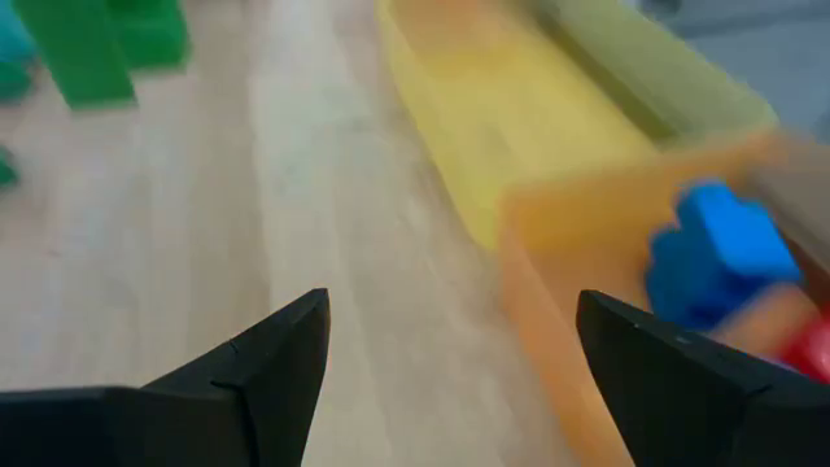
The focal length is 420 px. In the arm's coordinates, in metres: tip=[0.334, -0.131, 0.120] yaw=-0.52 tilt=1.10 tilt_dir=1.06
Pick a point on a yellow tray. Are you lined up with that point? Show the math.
Yellow tray: at (537, 104)
Going straight down, the gripper lands at: (441, 442)
Error right in the picture ≈ 0.089 m
Error up in the picture ≈ 0.261 m
Picture right, in the arm's axes = (cos(yaw), sin(yaw)) = (cos(-0.52), sin(-0.52)) = (0.868, -0.497)
Picture up, in the arm's axes = (-sin(yaw), cos(yaw)) = (0.497, 0.868)
Move = error right × picture right + error up × picture up = 0.089 × (0.868, -0.497) + 0.261 × (0.497, 0.868) = (0.207, 0.182) m
Goal = tip + move = (0.334, -0.131) + (0.207, 0.182) = (0.541, 0.051) m
Length of the move = √(0.207² + 0.182²) = 0.276 m
Lined up (within 0.02 m)? 0.276 ≥ 0.02, so no
